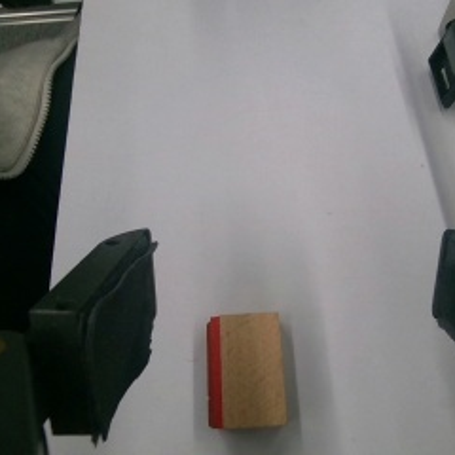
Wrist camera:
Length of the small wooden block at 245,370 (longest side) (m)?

0.035

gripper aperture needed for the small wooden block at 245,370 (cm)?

2.5

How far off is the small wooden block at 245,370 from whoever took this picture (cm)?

13.2

